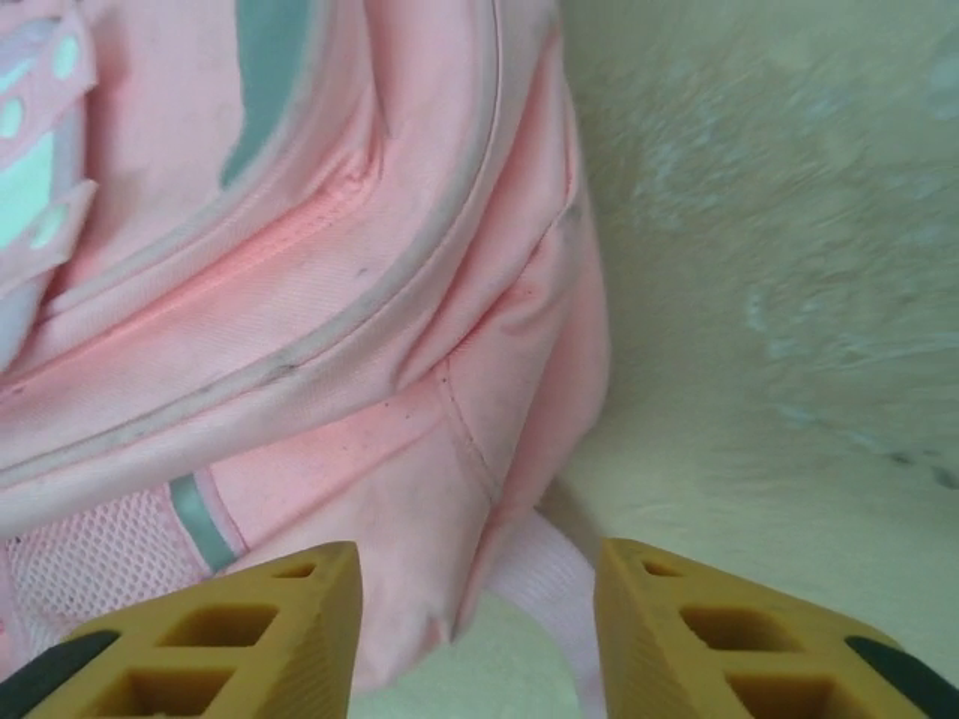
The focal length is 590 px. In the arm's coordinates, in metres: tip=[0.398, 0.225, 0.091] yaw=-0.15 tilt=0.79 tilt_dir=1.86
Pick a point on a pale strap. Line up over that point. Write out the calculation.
Pale strap: pixel (547, 592)
Going straight down, the gripper lands at: (595, 537)
Error right in the image ≈ -0.014 m
Error up in the image ≈ -0.014 m
Image right, in the arm's axes = (cos(yaw), sin(yaw)) = (cos(-0.15), sin(-0.15)) = (0.989, -0.149)
Image up, in the arm's axes = (-sin(yaw), cos(yaw)) = (0.149, 0.989)
Move = error right * image right + error up * image up = -0.014 * (0.989, -0.149) + (-0.014) * (0.149, 0.989) = (-0.016, -0.012) m
Goal = tip + move = (0.398, 0.225) + (-0.016, -0.012) = (0.382, 0.213) m
Distance to move = sqrt((-0.016)^2 + (-0.012)^2) = 0.02000 m
Already lined up (within 0.02 m)? 0.02000 >= 0.02, so no
